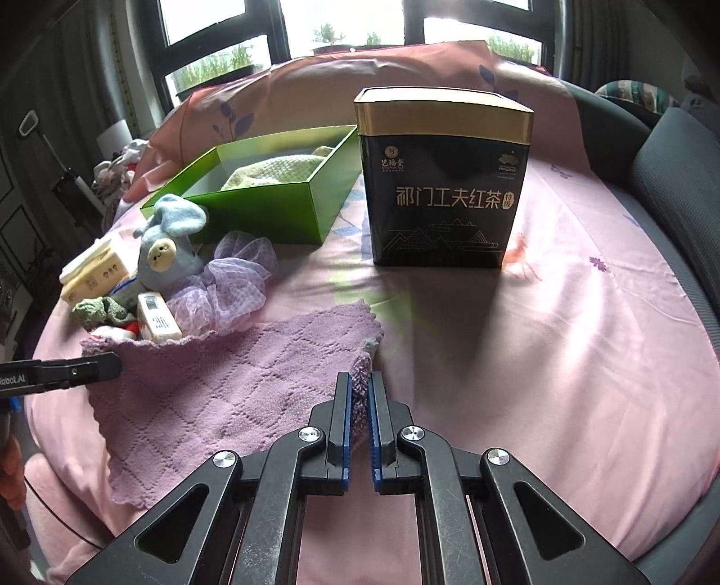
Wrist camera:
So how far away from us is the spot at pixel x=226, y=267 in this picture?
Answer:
208 mm
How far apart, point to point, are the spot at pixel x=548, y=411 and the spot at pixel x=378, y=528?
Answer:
128 mm
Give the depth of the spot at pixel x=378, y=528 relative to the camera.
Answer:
114 mm
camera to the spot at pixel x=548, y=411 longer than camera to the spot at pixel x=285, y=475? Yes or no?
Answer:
yes
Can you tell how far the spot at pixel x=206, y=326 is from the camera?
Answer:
186 mm
